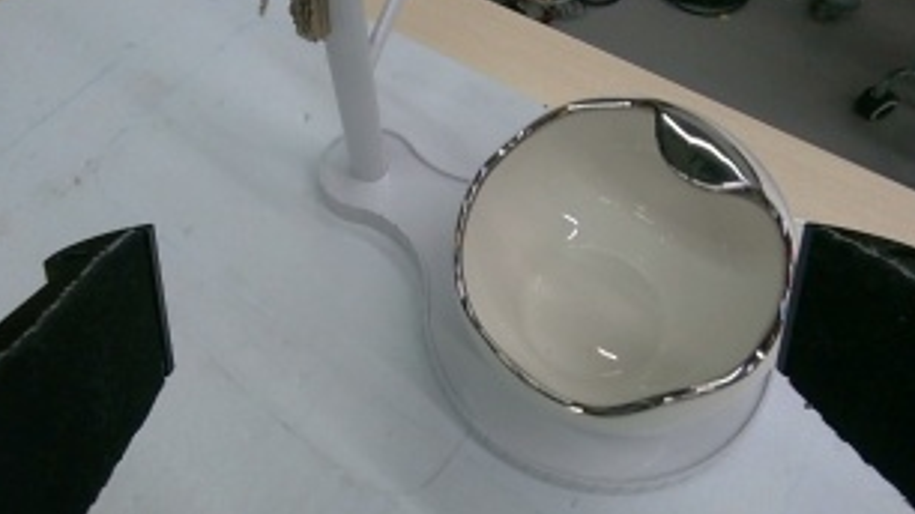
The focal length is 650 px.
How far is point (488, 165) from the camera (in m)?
0.271
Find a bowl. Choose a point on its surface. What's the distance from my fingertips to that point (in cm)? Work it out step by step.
Where the fingertips would meet: at (454, 261), depth ≈ 11.2 cm
Bowl: at (626, 246), depth ≈ 31.7 cm
Forward = object depth - fingertip depth = 31.7 - 11.2 = 20.5 cm
Right of the fingertips ≈ 10.0 cm
Down from the fingertips ≈ 0.5 cm
Total distance = √(forward² + right² + down²) = √(20.5² + 10.0² + 0.5²) = 22.8 cm
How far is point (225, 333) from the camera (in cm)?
33.7
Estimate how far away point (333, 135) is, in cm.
40.1
